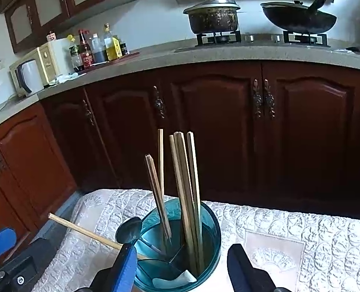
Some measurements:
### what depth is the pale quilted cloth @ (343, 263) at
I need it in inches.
roughly 10 inches

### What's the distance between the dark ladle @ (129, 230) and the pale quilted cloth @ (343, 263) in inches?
roughly 13 inches

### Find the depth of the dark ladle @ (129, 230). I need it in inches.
roughly 10 inches

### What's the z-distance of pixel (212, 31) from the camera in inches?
roughly 36 inches

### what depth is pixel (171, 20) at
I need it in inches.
roughly 50 inches

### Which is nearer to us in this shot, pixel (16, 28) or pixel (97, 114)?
pixel (97, 114)

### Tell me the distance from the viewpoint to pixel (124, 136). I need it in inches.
roughly 43 inches

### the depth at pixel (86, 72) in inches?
roughly 41 inches

